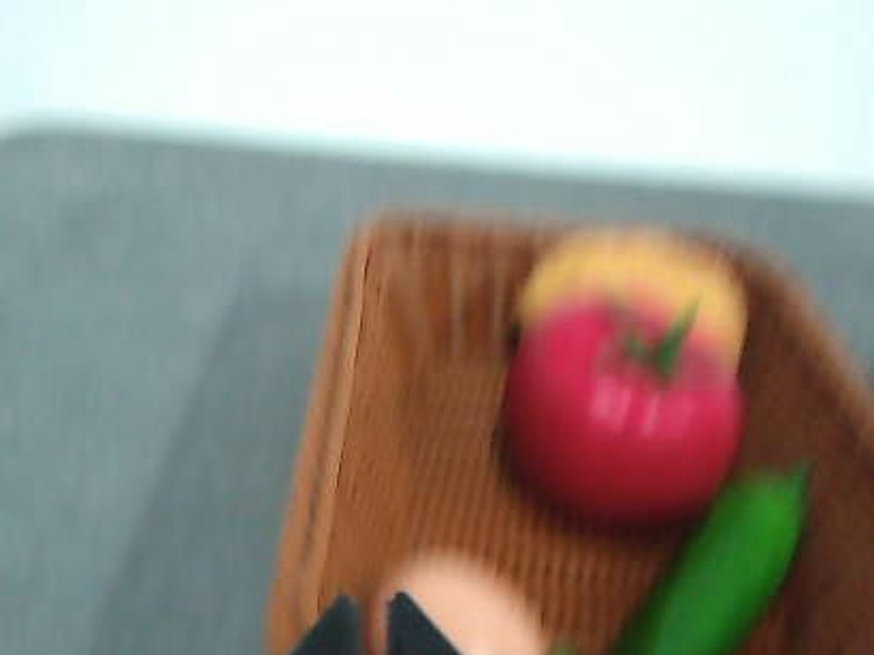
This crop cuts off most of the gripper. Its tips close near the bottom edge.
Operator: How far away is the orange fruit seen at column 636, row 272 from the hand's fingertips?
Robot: The Euclidean distance from the gripper fingertips to the orange fruit seen at column 636, row 272 is 30.4 cm.
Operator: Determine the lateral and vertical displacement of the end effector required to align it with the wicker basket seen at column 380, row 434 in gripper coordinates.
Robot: The alignment correction needed for the wicker basket seen at column 380, row 434 in the gripper's own frame is 0.1 cm to the right and 6.6 cm down.
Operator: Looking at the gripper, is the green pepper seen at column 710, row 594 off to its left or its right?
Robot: Aligning the TCP with the green pepper seen at column 710, row 594 requires a shift to the right.
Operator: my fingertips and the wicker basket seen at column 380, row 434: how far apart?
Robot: Measured from the fingertips, the wicker basket seen at column 380, row 434 is 22.8 cm away.
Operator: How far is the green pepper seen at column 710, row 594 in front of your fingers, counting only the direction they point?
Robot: Counting only the direction the gripper points, the green pepper seen at column 710, row 594 is ahead of the jaw tips by 14.3 cm.
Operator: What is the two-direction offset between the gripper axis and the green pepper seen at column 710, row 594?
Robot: Aligning the claw with the green pepper seen at column 710, row 594 in the end effector's frame takes 9.8 cm to the right and 8.6 cm down.
